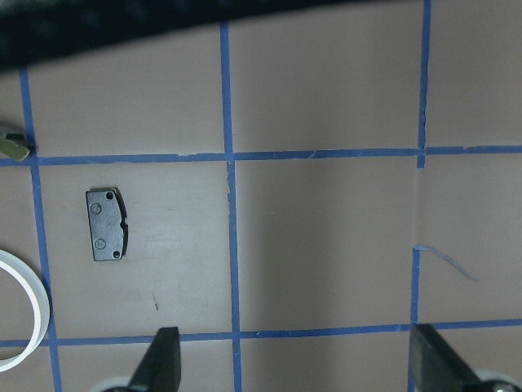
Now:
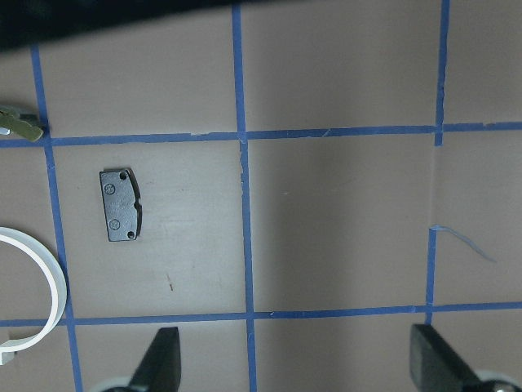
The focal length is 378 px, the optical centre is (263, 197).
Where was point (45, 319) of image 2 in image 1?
[27, 340]
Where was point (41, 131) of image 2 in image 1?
[27, 151]
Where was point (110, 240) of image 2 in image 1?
[95, 260]
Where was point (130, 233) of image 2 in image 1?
[115, 253]
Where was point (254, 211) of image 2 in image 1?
[241, 230]
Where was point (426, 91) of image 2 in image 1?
[409, 115]
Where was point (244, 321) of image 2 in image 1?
[230, 341]
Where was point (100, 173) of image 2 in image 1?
[86, 193]
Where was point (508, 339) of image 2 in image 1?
[490, 357]
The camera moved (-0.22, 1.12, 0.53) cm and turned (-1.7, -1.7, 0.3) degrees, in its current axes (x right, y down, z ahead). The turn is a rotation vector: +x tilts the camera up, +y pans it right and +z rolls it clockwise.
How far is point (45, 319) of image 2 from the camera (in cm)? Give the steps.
In image 1: (27, 340)
Lens distortion: small
Corrected for the turn = (27, 340) rotated by (1.7, 1.7, -0.3) degrees = (45, 326)
Shift in y = 326 - 319 = 7 px, too small to triangulate
Depth: about 50.8 cm
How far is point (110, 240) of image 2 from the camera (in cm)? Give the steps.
In image 1: (95, 260)
Lens distortion: small
Corrected for the turn = (95, 260) rotated by (1.7, 1.7, -0.3) degrees = (109, 249)
Shift in y = 249 - 240 = 9 px, too small to triangulate
Depth: about 47.9 cm
